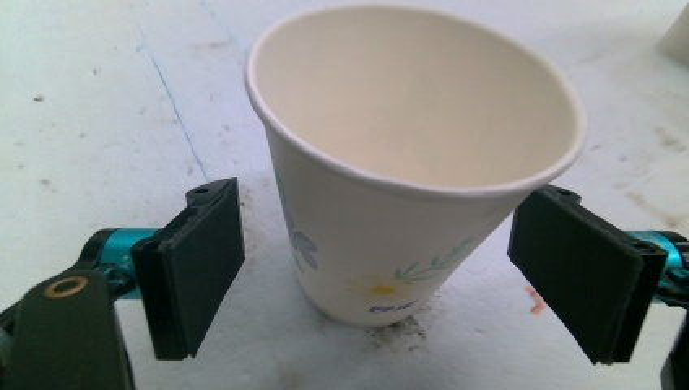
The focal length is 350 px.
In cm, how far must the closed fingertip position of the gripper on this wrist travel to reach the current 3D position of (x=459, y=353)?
5.4

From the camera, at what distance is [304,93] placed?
0.086 m

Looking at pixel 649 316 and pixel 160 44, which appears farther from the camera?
pixel 160 44

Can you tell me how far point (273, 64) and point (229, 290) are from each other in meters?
0.084

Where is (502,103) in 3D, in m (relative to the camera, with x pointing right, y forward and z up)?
(0.038, 0.084, 0.022)

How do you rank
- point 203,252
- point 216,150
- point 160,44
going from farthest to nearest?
point 160,44 > point 216,150 > point 203,252

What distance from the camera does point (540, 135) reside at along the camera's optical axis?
7.4 centimetres

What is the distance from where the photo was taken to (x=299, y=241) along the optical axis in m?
0.081

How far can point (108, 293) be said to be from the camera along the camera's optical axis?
0.058 metres

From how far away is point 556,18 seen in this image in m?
0.327

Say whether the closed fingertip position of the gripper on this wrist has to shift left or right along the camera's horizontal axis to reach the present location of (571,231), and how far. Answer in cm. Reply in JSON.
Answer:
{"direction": "right", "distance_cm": 4.1}

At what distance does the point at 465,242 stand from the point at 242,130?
5.64 inches

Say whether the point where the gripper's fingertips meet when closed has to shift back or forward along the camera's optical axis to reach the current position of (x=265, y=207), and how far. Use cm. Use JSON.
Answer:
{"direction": "forward", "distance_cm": 3.7}

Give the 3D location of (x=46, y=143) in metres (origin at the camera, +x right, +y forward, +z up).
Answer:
(-0.139, 0.163, 0.024)

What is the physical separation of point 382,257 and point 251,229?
0.079 m

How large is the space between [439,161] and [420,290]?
3.7 cm

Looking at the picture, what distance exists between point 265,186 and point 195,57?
12.3 centimetres

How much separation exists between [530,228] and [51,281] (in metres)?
0.105

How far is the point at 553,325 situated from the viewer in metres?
0.127

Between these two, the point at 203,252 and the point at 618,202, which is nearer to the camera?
the point at 203,252

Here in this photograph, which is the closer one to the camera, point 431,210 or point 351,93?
point 431,210

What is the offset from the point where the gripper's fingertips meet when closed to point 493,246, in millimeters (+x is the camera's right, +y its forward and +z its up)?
(53, 34, -14)

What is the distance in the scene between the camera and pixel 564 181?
179 millimetres

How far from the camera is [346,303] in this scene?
10.5 centimetres

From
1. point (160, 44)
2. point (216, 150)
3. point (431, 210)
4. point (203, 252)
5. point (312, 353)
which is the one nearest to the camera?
point (431, 210)

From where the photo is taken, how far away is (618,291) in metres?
0.067

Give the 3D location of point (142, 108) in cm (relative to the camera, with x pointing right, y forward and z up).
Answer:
(-10.8, 18.7, 4.6)
